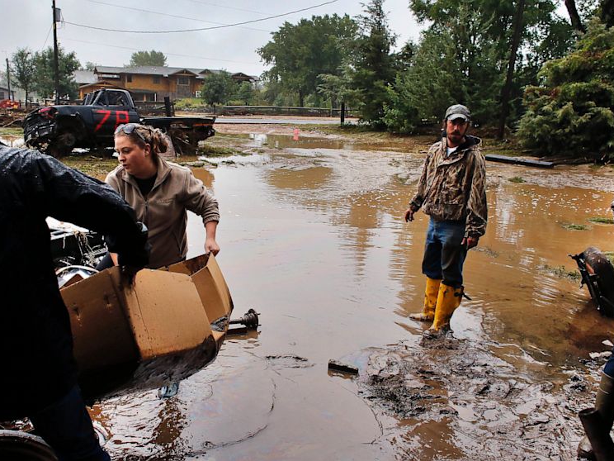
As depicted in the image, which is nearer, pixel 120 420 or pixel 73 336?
pixel 73 336

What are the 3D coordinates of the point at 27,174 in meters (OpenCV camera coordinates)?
(-0.84, -0.17, 1.60)

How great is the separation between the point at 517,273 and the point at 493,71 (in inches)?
810

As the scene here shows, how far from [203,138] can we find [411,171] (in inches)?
267

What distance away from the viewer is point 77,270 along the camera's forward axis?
3.23 m

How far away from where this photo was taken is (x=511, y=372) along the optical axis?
3.72m

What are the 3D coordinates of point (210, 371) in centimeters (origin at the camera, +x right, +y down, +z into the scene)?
(-66, 96, 369)

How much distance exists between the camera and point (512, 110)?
25.1 metres

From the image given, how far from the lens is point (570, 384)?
3.57 meters

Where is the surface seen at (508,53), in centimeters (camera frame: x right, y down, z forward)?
(904, -796, 2519)

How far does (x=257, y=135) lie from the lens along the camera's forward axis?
2785 cm

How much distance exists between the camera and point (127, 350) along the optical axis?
6.48ft

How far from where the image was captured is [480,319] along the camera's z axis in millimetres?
4812

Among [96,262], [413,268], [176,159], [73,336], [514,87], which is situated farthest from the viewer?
[514,87]

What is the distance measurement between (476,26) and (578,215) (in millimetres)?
17220

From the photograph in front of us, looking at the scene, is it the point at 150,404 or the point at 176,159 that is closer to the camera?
the point at 150,404

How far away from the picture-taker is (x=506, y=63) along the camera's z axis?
24704 mm

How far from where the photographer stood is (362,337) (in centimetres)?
439

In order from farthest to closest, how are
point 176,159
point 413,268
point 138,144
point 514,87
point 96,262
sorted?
point 514,87, point 176,159, point 413,268, point 96,262, point 138,144

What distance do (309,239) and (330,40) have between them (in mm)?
68164

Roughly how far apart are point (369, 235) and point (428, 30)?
24.5m

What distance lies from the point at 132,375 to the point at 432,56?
25.4m

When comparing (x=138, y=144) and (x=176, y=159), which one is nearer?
(x=138, y=144)
